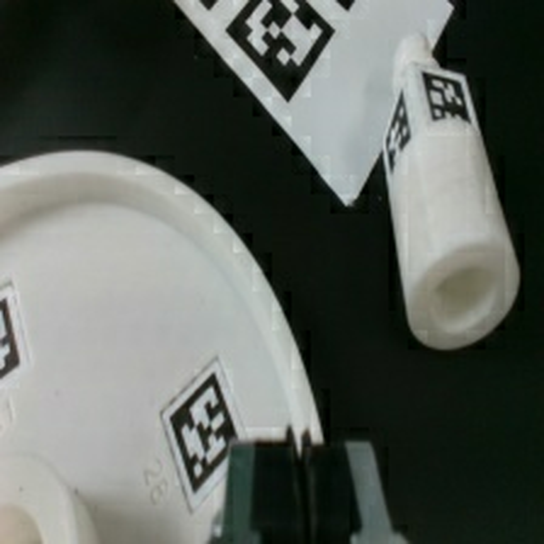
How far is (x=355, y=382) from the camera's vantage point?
16.8 centimetres

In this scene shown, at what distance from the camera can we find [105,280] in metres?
0.152

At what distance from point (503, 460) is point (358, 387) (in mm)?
64

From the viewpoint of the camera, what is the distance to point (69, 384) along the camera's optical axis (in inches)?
5.34

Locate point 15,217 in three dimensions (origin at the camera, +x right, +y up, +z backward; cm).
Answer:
(-10.2, 1.1, -15.1)

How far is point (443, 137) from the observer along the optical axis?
16.7 cm

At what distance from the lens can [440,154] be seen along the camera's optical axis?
0.540 ft

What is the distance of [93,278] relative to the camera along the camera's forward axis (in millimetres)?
149

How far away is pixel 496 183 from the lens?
212 millimetres

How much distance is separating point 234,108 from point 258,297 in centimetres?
7.7

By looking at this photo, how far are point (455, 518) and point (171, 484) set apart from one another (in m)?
0.112

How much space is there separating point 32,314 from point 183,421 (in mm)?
59

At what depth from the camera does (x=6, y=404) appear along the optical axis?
0.431 feet

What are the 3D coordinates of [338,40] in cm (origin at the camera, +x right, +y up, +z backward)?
(3.8, 7.8, -23.4)

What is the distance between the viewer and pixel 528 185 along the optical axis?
214mm

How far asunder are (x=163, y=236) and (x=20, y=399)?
64 mm

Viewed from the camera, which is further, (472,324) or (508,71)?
(508,71)

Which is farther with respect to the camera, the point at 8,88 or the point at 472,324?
the point at 8,88

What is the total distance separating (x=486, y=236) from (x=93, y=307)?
152 mm

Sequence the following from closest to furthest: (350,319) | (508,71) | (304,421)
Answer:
(304,421), (350,319), (508,71)

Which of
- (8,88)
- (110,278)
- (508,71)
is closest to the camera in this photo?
(110,278)

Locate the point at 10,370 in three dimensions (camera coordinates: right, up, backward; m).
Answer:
(-0.093, -0.020, -0.135)

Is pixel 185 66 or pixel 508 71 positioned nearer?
pixel 185 66
